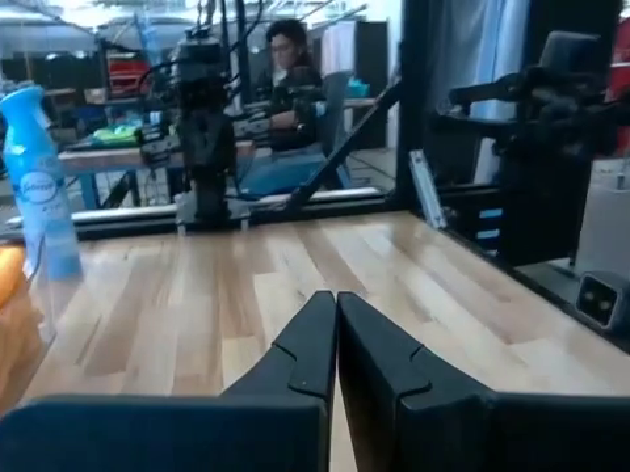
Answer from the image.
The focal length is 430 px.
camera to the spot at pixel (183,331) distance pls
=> ~17.6 inches.
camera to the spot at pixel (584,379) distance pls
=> ~14.4 inches.
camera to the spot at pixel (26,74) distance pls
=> ~161.3 inches.
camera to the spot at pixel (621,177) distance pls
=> ~126.1 inches.
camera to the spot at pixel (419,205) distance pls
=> ~32.4 inches.
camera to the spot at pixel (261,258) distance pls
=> ~24.5 inches.
